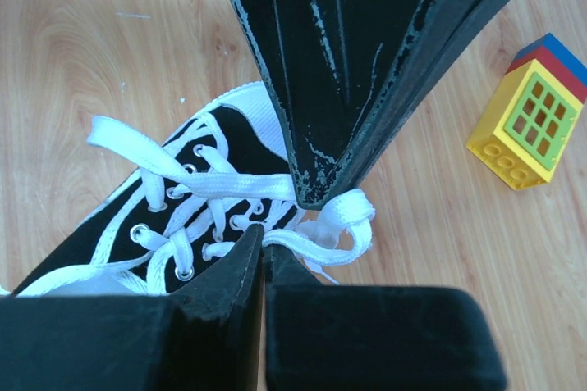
The direction the shoe must move sideways to be horizontally centred in the image is right.
the shoe is the destination; in depth from the camera, the coloured toy block near [548, 42] goes closer
camera-frame move from the coloured toy block near [548, 42] to the yellow toy block near [521, 134]: 4.8 centimeters left, 9.1 centimeters down and 3.4 centimeters back
The answer for where the shoe is vertically in the image relative to the yellow toy block near [521, 134] is down.
